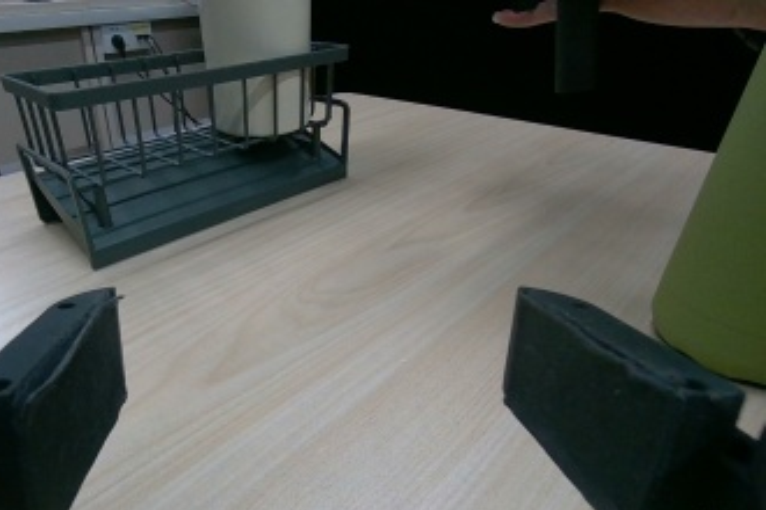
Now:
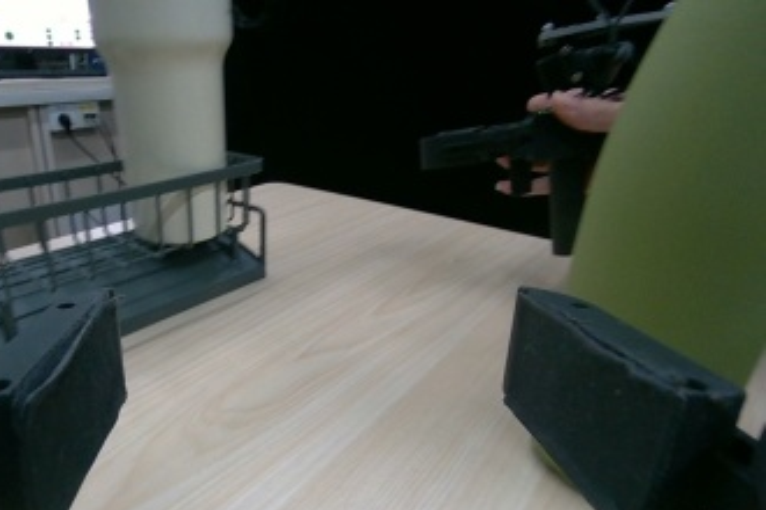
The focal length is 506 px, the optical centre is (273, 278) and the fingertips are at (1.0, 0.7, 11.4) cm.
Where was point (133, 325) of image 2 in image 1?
[220, 216]
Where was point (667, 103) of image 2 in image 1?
out of view
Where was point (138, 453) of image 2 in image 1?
[239, 327]
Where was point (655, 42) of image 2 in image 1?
out of view
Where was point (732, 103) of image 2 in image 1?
out of view
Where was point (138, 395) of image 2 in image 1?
[231, 278]
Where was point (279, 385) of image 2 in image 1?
[374, 271]
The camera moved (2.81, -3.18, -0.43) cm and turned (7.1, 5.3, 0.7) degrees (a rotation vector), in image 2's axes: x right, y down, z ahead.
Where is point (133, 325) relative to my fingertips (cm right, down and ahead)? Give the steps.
In image 1: (220, 216)
Lens distortion: small
Corrected for the turn = (220, 216) rotated by (-7.1, -5.3, -0.7) degrees = (172, 280)
Disparity in y = 280 − 325 = -45 px
Pixels from centre = 280 − 278 = 2 px
Depth = (focal length × move down − pixels from centre × move ahead) ÷ disparity = (506 × (-3.18) − 2 × (-0.43)) ÷ (-45) = (-1609.08 − (-0.86)) ÷ (-45) = -1608.22 ÷ (-45) = 35.7 cm
Right of the camera = (x − centre x) × depth ÷ focal length = (133 − 273) × 35.7 ÷ 506 = -9.9 cm
Down from the camera = (y − centre y) × depth ÷ focal length = (325 − 278) × 35.7 ÷ 506 = 3.3 cm
From the fingertips = (right, down, depth) − fingertips = (-9.9, 3.3, 35.7) − (1.0, 0.7, 11.4) = (-10.9, 2.6, 24.3) cm
If I closed now, would that point be between the fingertips? no
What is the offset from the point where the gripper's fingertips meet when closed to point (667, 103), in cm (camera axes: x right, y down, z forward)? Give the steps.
In image 1: out of view, so can't triangulate
Depth ≈ 16.9 cm
Right of the camera ≈ 13.3 cm
Down from the camera ≈ -5.9 cm
From the fingertips = (right, down, depth) − fingertips = (13.3, -5.9, 16.9) − (1.0, 0.7, 11.4) = (12.3, -6.6, 5.5) cm
If I closed now, would that point be between the fingertips? no
